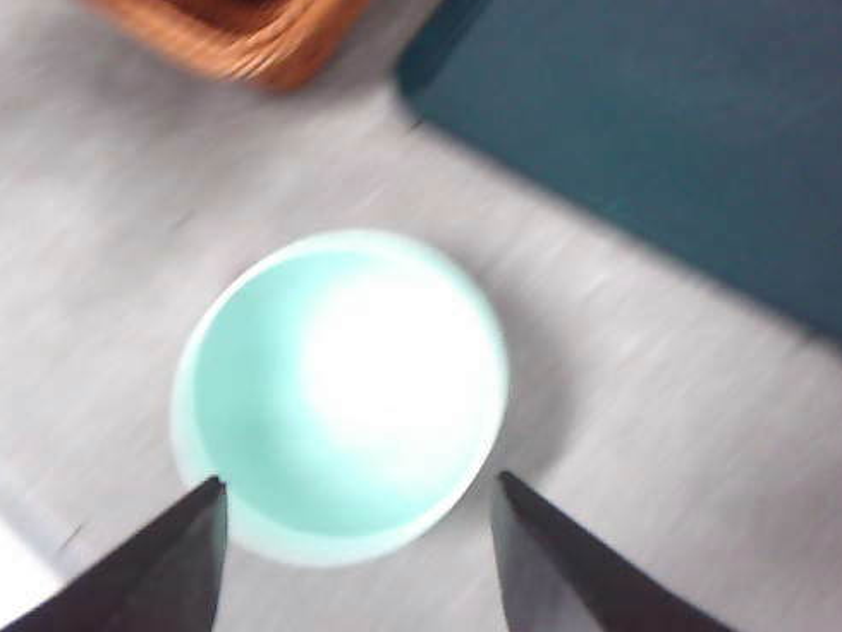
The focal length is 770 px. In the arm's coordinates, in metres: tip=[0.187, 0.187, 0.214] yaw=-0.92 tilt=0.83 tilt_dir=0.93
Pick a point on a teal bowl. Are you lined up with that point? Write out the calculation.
Teal bowl: pixel (339, 383)
Going straight down, the gripper lands at: (502, 595)
Error right in the picture: about -0.065 m
Error up in the picture: about 0.087 m
Picture right, in the arm's axes = (cos(yaw), sin(yaw)) = (cos(-0.92), sin(-0.92)) = (0.606, -0.796)
Picture up, in the arm's axes = (-sin(yaw), cos(yaw)) = (0.796, 0.606)
Move = error right * picture right + error up * picture up = -0.065 * (0.606, -0.796) + 0.087 * (0.796, 0.606) = (0.030, 0.104) m
Target = tip + move = (0.187, 0.187) + (0.030, 0.104) = (0.217, 0.291) m
Distance to move = sqrt(0.030^2 + 0.104^2) = 0.108 m
Lined up (within 0.02 m)? 0.108 >= 0.02, so no
